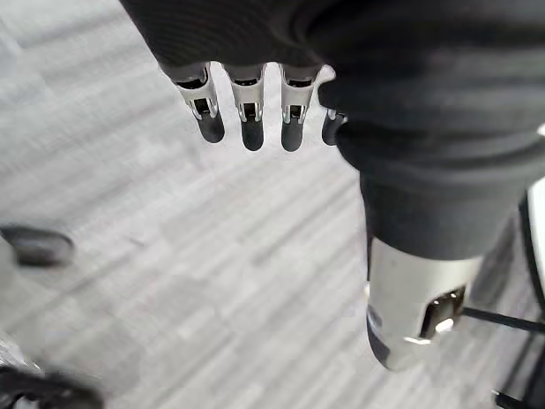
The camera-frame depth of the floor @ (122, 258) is 19.9 in.
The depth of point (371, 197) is 2.7 in.
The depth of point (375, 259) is 3.1 in.
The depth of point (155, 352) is 20.6 in.
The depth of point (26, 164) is 17.9 in.
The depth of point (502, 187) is 2.1 in.
